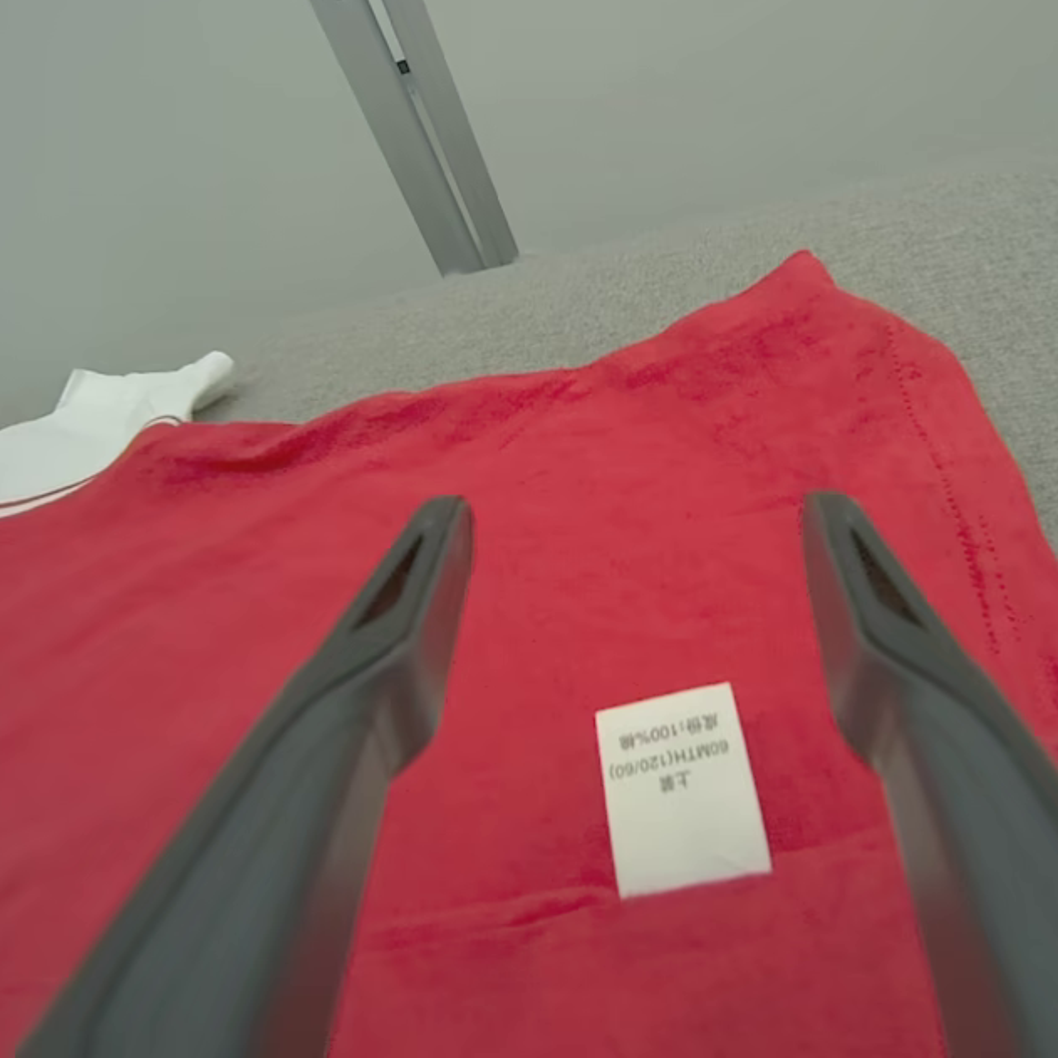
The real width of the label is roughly 2.7cm.
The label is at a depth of 14.8cm.
